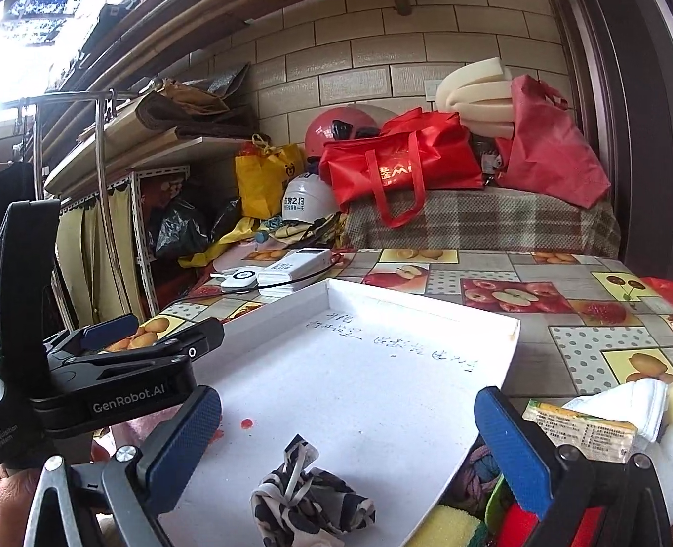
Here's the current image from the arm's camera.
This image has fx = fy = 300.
Question: Is the surface at (136, 140) or is the surface at (592, 295) the farther one from the camera? Tell me briefly.
Answer: It would be the surface at (136, 140).

Question: Find the distance between the surface at (196, 245) and the camera. Tell me briefly.
Answer: About 986 mm from the camera.

Question: What's the z-distance of the surface at (538, 324) from the camera? Tell me briefly.
Answer: Roughly 303 mm from the viewpoint.

Question: Could you estimate how far the surface at (326, 407) is from the camera? Tell me briefly.
Answer: 224 mm, roughly.

Question: How far into the scene is the surface at (559, 213), counting from the camera? Tell me briefly.
Answer: 563 mm or so.

Question: how far the surface at (592, 295) from the surface at (196, 245)
Tell me briefly.
Answer: Roughly 1098 mm in a straight line.

